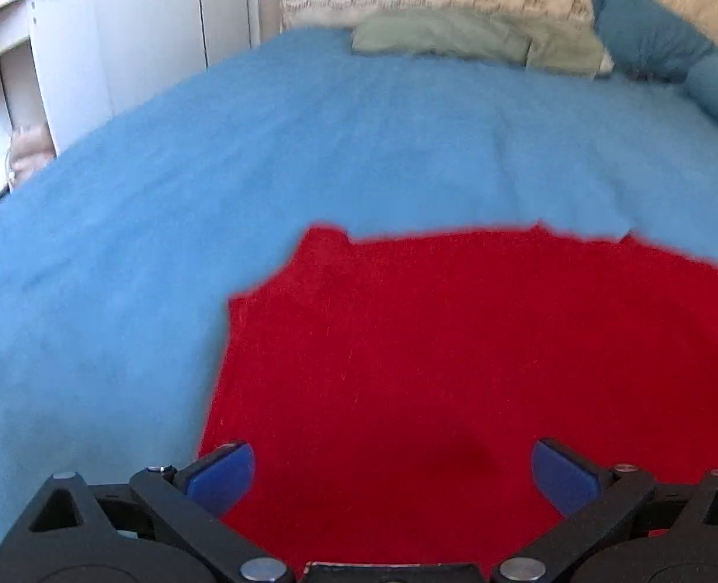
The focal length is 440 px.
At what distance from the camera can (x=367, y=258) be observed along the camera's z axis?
27.1cm

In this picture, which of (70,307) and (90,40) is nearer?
(70,307)

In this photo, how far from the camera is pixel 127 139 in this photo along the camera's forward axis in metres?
0.477

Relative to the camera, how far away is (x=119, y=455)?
16.7cm

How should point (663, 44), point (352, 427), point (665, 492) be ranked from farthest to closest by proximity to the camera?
1. point (663, 44)
2. point (352, 427)
3. point (665, 492)

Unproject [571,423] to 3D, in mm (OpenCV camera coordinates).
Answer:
(94, 57, 170)

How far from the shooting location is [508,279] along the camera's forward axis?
0.828 feet

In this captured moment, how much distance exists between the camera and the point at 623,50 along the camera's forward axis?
38.60 inches

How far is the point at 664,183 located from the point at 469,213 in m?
0.279

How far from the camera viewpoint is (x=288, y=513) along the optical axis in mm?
148

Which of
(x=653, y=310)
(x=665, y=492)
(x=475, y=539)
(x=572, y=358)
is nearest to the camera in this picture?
(x=665, y=492)

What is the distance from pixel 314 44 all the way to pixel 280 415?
3.448 feet

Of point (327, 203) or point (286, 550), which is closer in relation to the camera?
point (286, 550)

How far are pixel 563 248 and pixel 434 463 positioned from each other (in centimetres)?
19.0

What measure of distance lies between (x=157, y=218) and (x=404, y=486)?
287 millimetres

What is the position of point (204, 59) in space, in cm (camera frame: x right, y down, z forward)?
(-46.0, -69.2, 110.0)

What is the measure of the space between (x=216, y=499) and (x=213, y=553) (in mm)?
51

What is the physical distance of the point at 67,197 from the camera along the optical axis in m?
0.369

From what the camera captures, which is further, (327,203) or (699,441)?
(327,203)

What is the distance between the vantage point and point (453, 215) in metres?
0.315

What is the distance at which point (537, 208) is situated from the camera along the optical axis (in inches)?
12.96

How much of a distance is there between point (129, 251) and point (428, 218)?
22.3cm

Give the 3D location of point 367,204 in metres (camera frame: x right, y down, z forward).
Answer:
(0.006, -0.067, 0.331)
